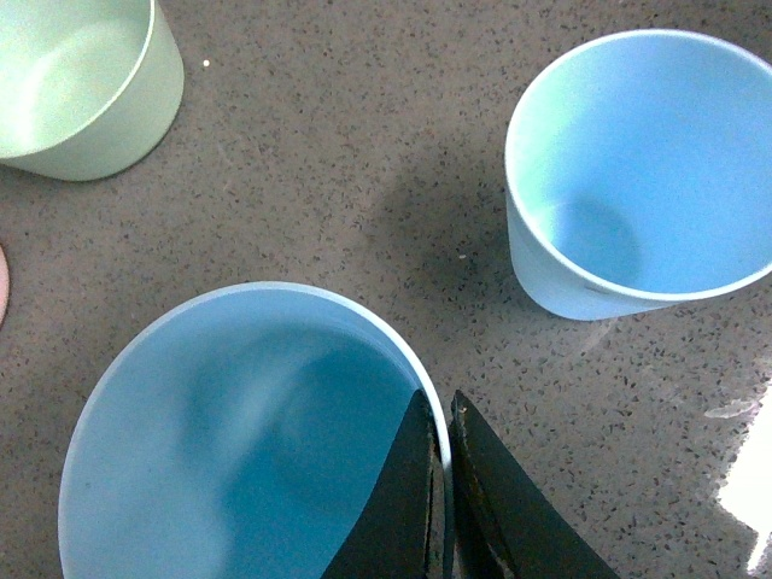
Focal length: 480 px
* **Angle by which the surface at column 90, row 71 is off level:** 2°
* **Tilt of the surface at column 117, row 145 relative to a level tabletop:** 77°
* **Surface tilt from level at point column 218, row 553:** 78°
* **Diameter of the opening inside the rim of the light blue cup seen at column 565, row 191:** 6.7 centimetres
